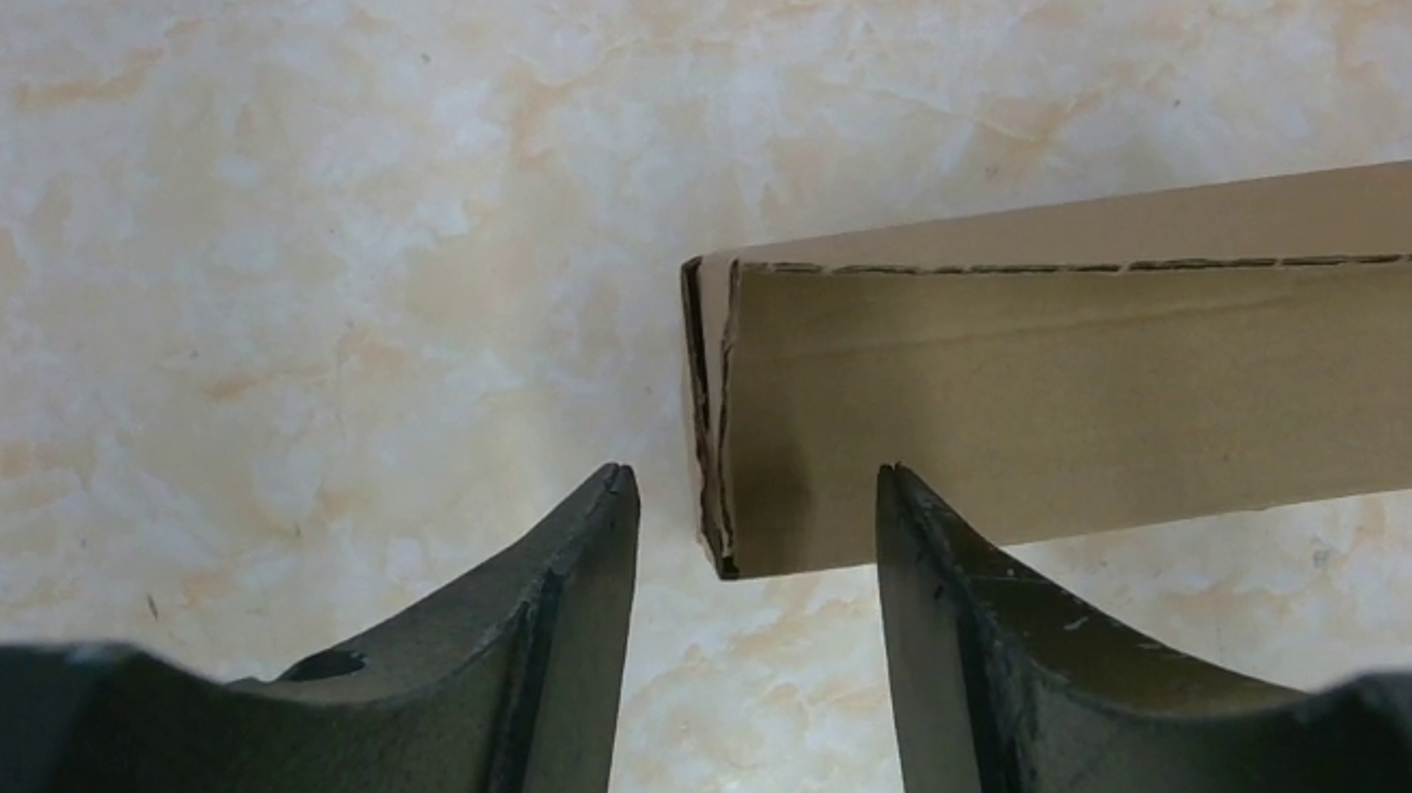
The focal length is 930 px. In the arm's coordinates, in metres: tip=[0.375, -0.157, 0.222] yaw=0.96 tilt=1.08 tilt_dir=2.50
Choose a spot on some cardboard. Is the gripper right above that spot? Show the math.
Cardboard: pixel (1231, 348)
Going straight down, the gripper lands at: (730, 534)
Gap right in the image: about 0.091 m
Gap up in the image: about 0.028 m
Image right, in the arm's axes = (cos(yaw), sin(yaw)) = (cos(0.96), sin(0.96)) = (0.574, 0.819)
Image up, in the arm's axes = (-sin(yaw), cos(yaw)) = (-0.819, 0.574)
Move = gap right * image right + gap up * image up = 0.091 * (0.574, 0.819) + 0.028 * (-0.819, 0.574) = (0.029, 0.091) m
Target = tip + move = (0.375, -0.157) + (0.029, 0.091) = (0.404, -0.066) m
Length of the move = sqrt(0.029^2 + 0.091^2) = 0.096 m
Lined up (within 0.02 m)? 0.096 >= 0.02, so no
